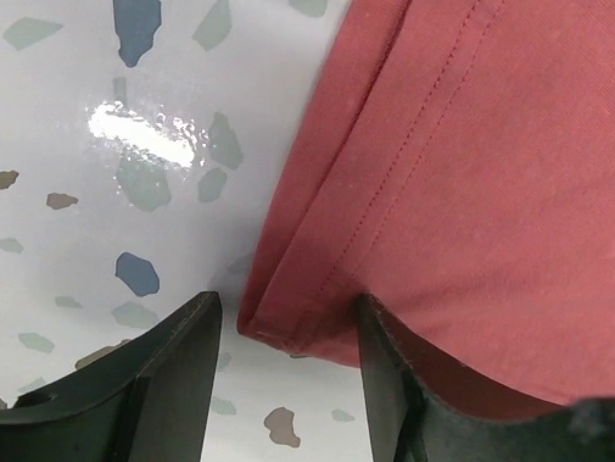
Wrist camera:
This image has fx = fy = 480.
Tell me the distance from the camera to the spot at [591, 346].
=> 16.0 centimeters
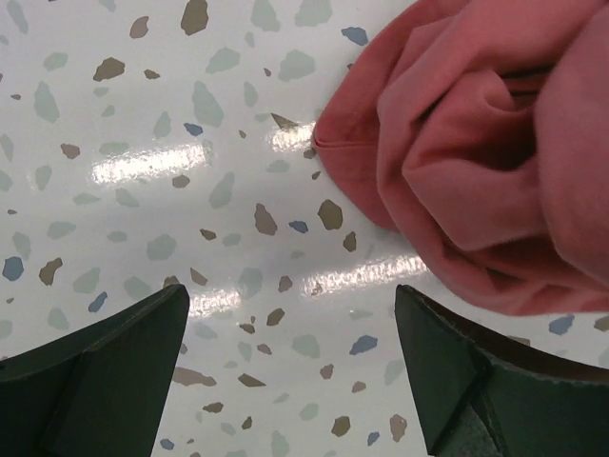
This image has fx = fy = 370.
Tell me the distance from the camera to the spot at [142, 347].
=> 10.6 centimeters
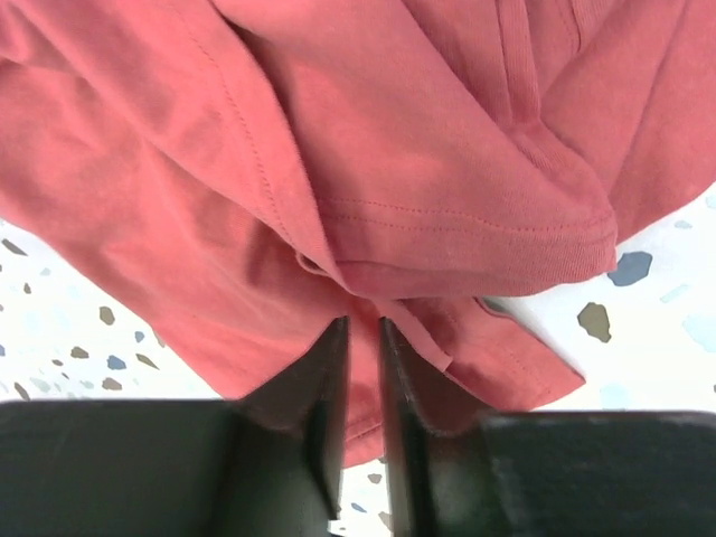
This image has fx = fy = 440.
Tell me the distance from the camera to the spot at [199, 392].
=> 28.2 centimeters
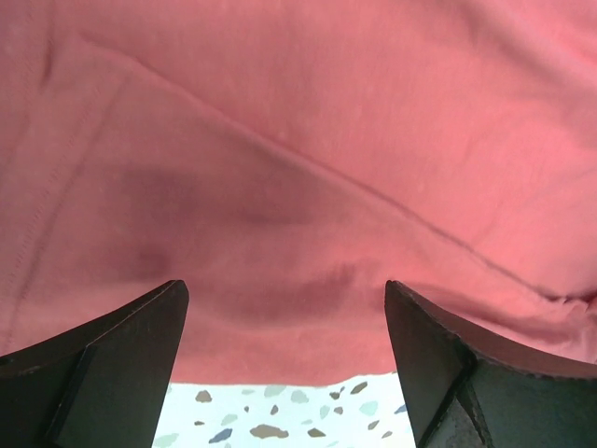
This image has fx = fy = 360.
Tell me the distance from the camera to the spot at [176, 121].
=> 14.7 centimeters
